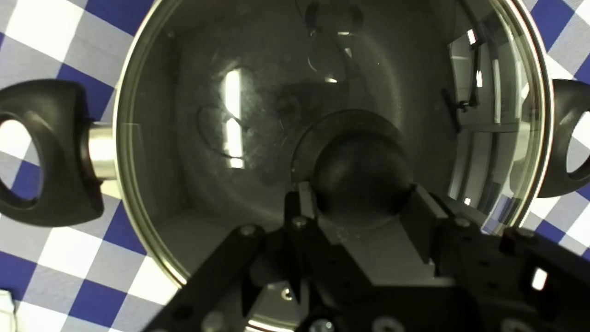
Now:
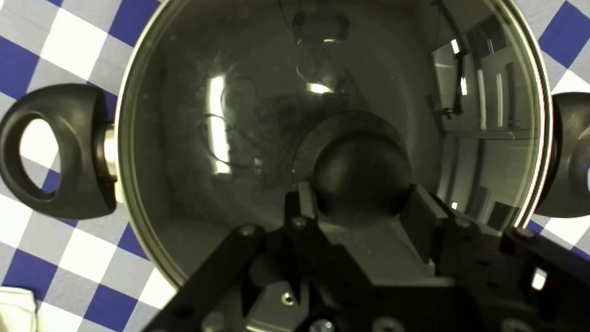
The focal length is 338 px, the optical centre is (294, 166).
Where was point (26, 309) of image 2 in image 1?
[3, 310]
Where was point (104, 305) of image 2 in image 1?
[91, 300]
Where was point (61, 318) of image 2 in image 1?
[43, 317]
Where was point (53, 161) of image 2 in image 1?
[26, 152]
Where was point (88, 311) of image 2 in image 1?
[73, 308]
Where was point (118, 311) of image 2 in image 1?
[106, 306]
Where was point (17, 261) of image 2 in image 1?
out of view
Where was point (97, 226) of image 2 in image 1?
hidden
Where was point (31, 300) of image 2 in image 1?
[8, 300]
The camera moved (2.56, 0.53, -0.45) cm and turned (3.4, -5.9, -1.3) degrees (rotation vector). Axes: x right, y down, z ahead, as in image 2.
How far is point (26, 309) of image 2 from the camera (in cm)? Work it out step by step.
Same point in image 1: (3, 310)
Lens distortion: small
With the camera's turn undone = (3, 310) rotated by (-3.4, 5.9, 1.3) degrees = (49, 316)
Parallax in x = 49 - 26 = 23 px
Pixels from centre = 49 - 294 = -245 px
Depth = (focal length * move right - pixels from centre * move ahead) / parallax = (338 * 2.56 - (-245) * (-0.45)) / 23 = (865.28 - 110.25) / 23 = 755.03 / 23 = 32.8 cm
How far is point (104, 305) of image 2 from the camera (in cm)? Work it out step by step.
Same point in image 1: (91, 300)
Lens distortion: small
With the camera's turn undone = (91, 300) rotated by (-3.4, 5.9, 1.3) degrees = (128, 311)
Parallax in x = 128 - 104 = 24 px
Pixels from centre = 128 - 294 = -166 px
Depth = (focal length * move right - pixels from centre * move ahead) / parallax = (338 * 2.56 - (-166) * (-0.45)) / 24 = (865.28 - 74.7) / 24 = 790.58 / 24 = 32.9 cm
